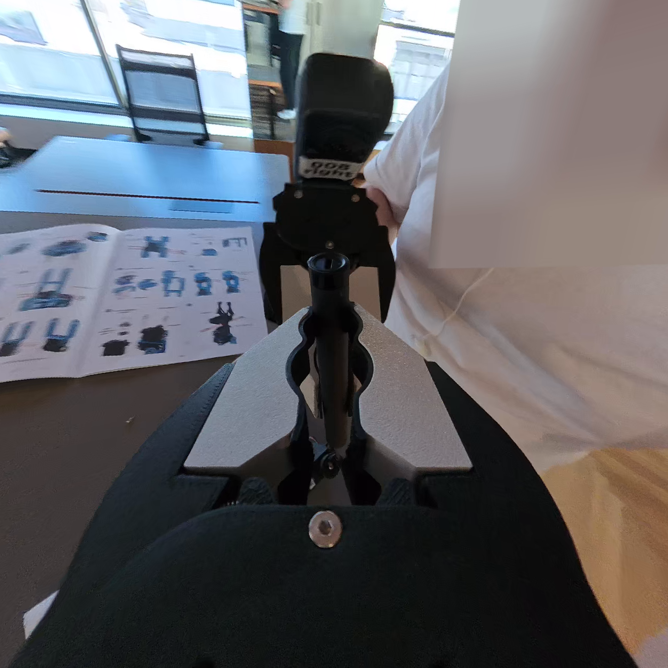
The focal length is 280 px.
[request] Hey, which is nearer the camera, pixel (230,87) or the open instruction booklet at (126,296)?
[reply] The open instruction booklet at (126,296), it seems.
